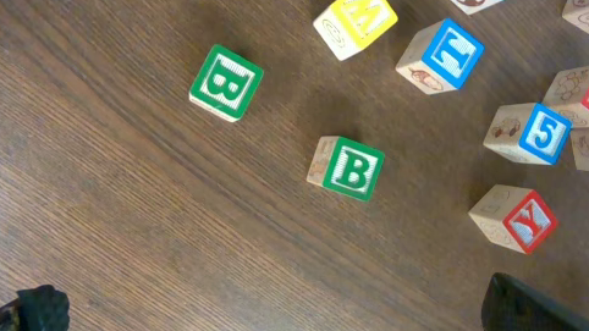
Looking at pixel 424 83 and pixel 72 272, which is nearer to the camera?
pixel 72 272

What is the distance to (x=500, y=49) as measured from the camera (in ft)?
0.910

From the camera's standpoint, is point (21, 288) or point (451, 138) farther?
point (451, 138)

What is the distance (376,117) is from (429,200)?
67 millimetres

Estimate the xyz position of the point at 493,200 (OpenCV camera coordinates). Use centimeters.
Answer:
(13.0, 2.3, 27.1)

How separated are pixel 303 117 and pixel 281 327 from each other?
13.3cm

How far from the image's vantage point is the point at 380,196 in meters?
0.262

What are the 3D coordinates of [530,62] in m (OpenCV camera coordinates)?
(0.162, -0.071, 0.284)

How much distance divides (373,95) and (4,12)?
0.711ft

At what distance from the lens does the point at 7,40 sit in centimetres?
20.2

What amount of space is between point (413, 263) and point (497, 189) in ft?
0.247

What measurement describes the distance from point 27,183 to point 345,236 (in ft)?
0.623

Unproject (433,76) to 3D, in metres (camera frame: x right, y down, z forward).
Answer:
(0.081, -0.052, 0.238)

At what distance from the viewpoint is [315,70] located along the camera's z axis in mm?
246

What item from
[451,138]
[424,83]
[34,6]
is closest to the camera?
[34,6]

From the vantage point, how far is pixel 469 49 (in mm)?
237

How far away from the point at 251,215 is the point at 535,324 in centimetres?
17.9

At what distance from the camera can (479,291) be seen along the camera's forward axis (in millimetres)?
285

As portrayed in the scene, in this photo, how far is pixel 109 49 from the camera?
21.5cm

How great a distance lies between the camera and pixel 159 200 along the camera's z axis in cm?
22.7

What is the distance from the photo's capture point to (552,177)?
0.294 m

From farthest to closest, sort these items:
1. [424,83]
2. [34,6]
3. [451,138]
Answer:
[451,138] → [424,83] → [34,6]

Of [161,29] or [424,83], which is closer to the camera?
[161,29]
